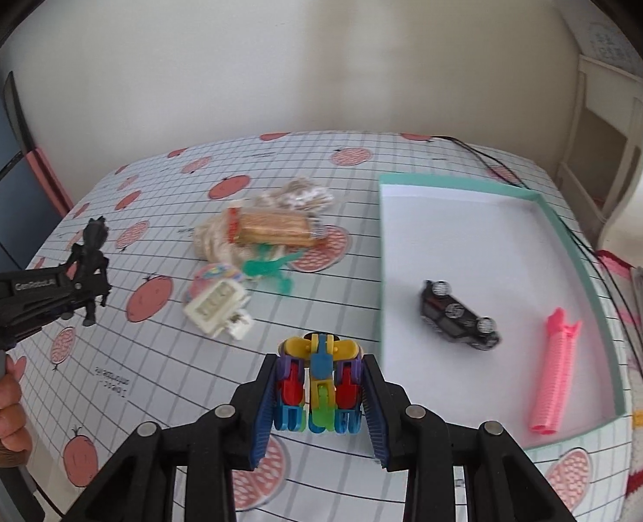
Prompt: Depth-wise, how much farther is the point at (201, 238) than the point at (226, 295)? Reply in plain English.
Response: The point at (201, 238) is farther by 5.9 cm.

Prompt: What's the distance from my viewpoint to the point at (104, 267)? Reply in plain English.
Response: Roughly 18.1 cm.

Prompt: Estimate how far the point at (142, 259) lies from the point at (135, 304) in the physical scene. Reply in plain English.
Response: roughly 8.3 cm

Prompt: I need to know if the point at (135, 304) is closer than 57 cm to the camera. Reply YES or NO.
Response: YES.

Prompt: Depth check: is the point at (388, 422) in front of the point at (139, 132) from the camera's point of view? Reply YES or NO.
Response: YES.

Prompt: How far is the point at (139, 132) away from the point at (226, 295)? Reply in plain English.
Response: About 83.5 cm apart.

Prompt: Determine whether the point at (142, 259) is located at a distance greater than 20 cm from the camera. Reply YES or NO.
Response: YES.

